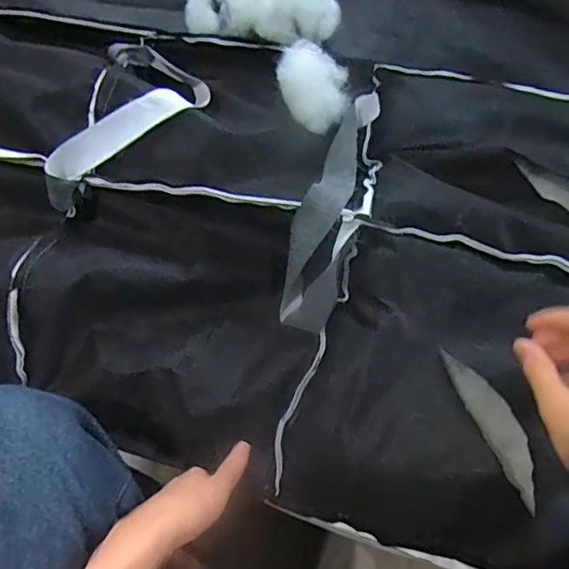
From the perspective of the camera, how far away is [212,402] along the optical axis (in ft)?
1.61

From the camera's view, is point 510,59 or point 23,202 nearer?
point 23,202

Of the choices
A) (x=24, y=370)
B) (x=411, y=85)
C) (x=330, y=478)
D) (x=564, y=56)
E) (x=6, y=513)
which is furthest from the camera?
(x=564, y=56)

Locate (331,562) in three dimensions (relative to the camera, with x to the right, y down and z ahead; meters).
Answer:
(0.069, 0.403, 0.760)

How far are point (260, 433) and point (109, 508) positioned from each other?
0.14 meters

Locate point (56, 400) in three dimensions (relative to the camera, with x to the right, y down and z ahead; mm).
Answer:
(-174, 88, 400)

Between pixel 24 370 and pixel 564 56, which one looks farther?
pixel 564 56

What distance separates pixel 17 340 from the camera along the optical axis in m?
0.49

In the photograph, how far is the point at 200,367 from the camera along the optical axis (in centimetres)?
49.9

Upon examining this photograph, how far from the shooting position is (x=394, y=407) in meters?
0.43

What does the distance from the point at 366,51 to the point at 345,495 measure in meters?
0.54

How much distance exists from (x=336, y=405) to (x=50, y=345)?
0.27 meters

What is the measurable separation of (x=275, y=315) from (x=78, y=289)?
0.613 feet

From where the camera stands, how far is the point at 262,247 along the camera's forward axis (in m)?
0.50

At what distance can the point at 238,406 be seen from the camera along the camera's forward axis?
485 millimetres

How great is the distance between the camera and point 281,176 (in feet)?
1.86

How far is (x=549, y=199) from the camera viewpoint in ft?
1.67

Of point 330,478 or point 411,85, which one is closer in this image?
point 330,478

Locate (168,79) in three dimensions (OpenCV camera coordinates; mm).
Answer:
(-139, -245, 629)

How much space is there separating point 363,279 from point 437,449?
0.15 meters

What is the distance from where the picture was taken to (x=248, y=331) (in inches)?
19.67

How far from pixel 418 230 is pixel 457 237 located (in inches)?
1.37

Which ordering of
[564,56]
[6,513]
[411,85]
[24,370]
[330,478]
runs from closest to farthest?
[6,513]
[330,478]
[24,370]
[411,85]
[564,56]
